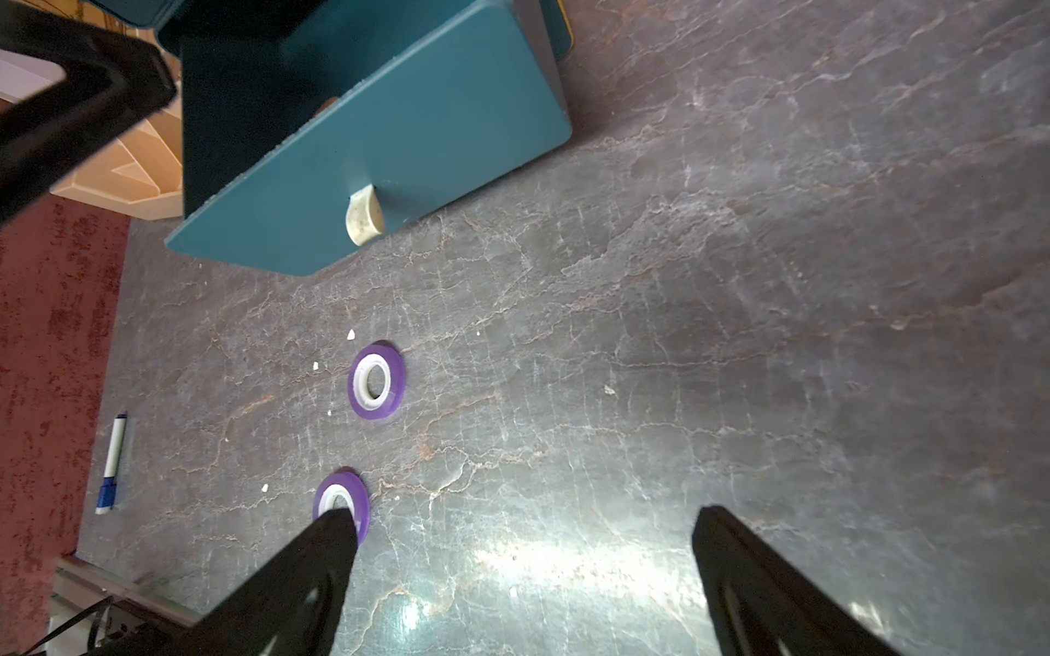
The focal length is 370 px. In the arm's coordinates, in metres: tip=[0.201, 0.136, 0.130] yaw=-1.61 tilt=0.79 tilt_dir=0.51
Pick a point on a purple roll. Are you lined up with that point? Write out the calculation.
Purple roll: at (380, 356)
Spot straight below the gripper: (623, 461)
Offset right in the picture ~ -0.177 m
Offset up in the picture ~ 0.058 m
Picture right, in the arm's axes = (cos(yaw), sin(yaw)) = (cos(-1.61), sin(-1.61)) = (-0.039, -0.999)
Picture up, in the arm's axes = (-sin(yaw), cos(yaw)) = (0.999, -0.039)
Move = offset right * picture right + offset up * picture up = -0.177 * (-0.039, -0.999) + 0.058 * (0.999, -0.039) = (0.065, 0.175) m
New position = tip + move = (0.201, 0.136) + (0.065, 0.175) = (0.266, 0.311) m
Distance to move = sqrt(0.065**2 + 0.175**2) = 0.187 m
Lined up (within 0.02 m)? 0.187 >= 0.02, so no
